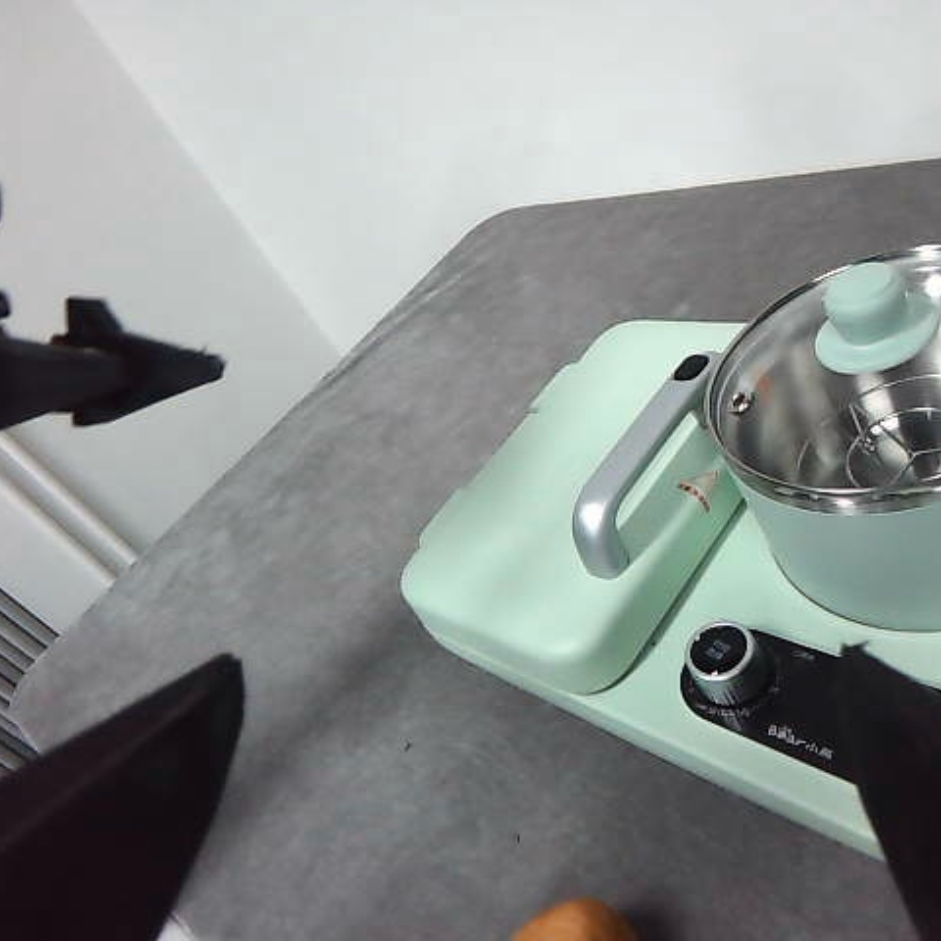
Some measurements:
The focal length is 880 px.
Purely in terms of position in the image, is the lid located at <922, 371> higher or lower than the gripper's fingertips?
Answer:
higher
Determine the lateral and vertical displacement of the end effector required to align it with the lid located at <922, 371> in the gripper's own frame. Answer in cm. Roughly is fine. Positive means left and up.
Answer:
-16, -2
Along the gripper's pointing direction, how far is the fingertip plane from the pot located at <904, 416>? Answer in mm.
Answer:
244
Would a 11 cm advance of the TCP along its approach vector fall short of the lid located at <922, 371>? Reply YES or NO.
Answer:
YES
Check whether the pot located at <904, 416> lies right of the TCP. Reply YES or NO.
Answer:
YES
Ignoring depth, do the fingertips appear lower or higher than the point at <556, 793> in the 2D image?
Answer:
higher
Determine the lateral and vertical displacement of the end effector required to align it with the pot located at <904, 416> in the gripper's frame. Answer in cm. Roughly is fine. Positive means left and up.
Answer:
-15, -4
